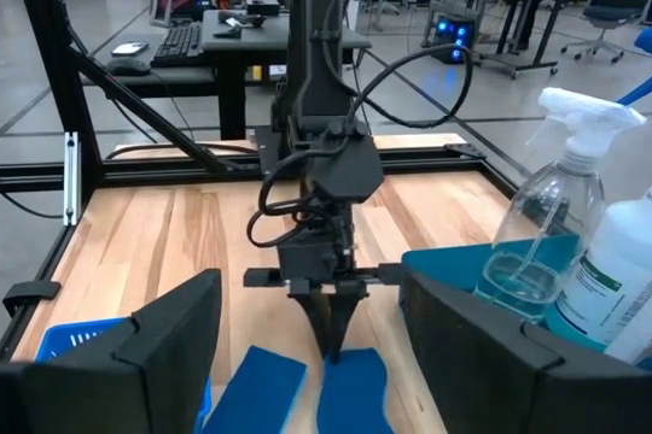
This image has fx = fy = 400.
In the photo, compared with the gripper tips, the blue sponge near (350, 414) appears lower.
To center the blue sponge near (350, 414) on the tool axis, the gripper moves 5.8 cm right and 24.4 cm down.
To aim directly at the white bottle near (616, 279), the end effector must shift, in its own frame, down.
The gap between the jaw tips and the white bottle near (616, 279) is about 40.4 cm.
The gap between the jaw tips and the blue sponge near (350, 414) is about 30.9 cm.
